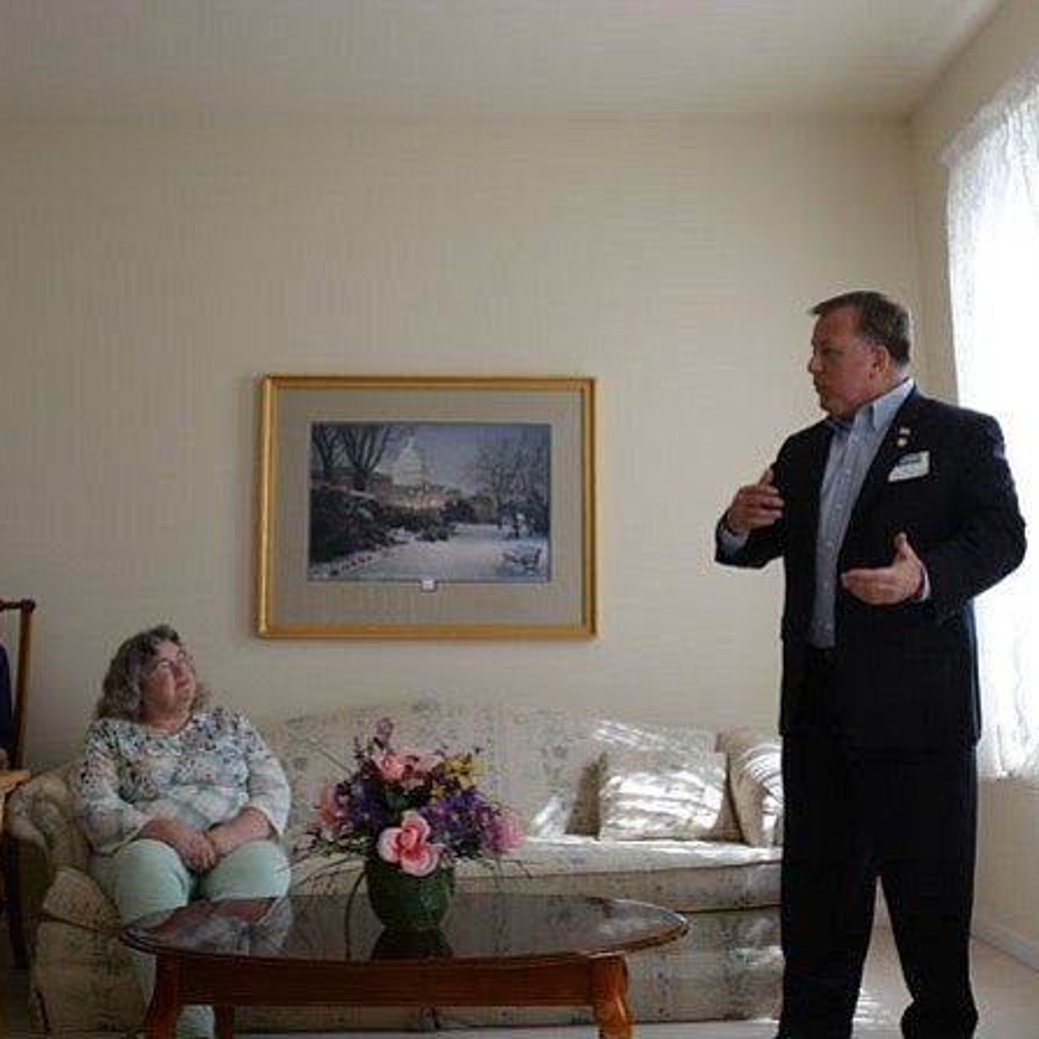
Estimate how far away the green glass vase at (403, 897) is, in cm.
249.6
